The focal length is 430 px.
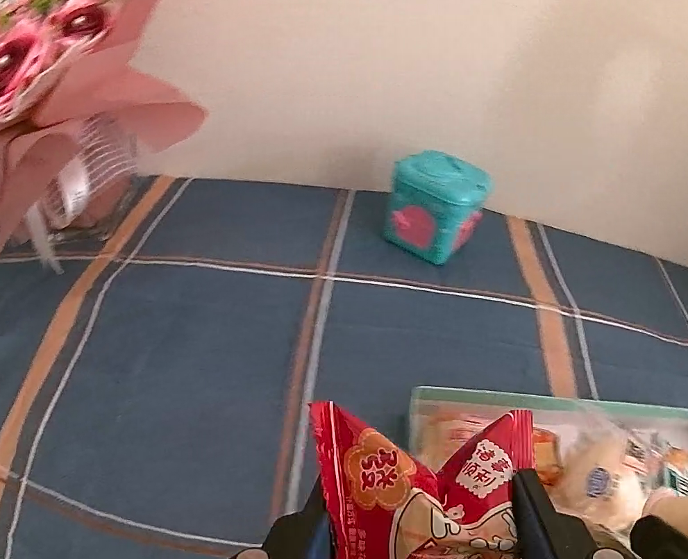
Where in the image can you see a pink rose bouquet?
(39,67)

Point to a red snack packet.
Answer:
(421,532)

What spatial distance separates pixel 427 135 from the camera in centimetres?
45.1

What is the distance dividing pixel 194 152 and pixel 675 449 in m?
0.57

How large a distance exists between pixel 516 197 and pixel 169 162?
0.42 metres

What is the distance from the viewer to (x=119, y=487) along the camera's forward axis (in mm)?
223

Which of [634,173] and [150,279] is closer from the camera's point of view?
[150,279]

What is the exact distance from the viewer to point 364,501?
8.7cm

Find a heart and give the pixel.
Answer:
[413,226]

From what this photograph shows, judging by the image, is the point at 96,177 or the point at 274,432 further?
the point at 96,177

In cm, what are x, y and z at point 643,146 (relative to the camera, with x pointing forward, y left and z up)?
(40.6, -34.4, 18.4)

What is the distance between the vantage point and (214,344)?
0.31 metres

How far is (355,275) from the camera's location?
37.7cm

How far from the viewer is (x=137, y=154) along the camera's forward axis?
47.5 cm

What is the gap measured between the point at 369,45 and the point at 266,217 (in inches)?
8.11

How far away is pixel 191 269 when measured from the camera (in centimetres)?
36.8

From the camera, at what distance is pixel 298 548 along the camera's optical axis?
7.2 centimetres

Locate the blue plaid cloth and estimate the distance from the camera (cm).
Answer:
(150,344), 30.6 cm

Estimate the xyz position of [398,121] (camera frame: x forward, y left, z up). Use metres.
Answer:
(0.444, -0.053, 0.175)

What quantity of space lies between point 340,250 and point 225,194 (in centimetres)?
16.3

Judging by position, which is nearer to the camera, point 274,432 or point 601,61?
point 274,432
